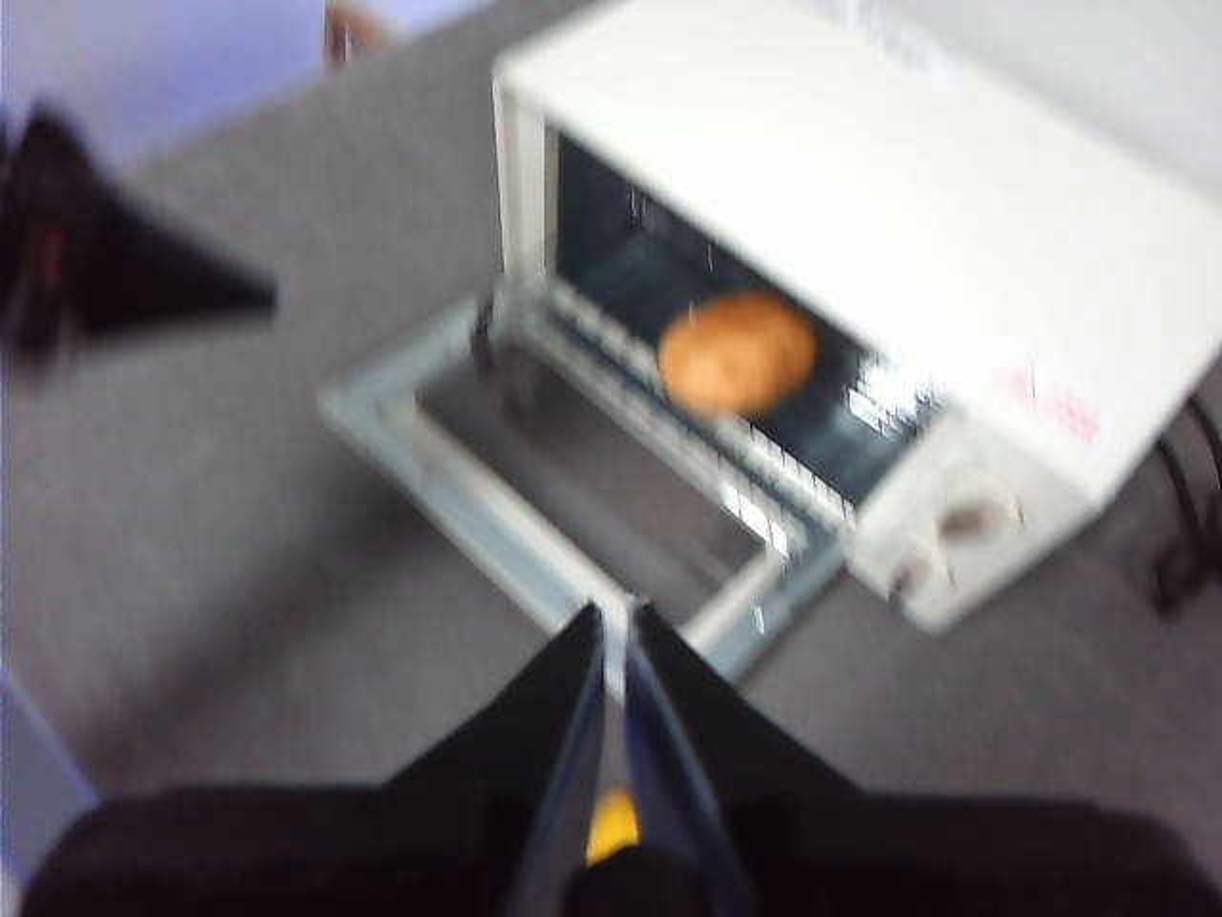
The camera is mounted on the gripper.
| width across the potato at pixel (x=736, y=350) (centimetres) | 9 |
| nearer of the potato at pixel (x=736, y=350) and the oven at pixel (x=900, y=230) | oven |
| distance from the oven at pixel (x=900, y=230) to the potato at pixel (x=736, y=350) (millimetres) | 133 |
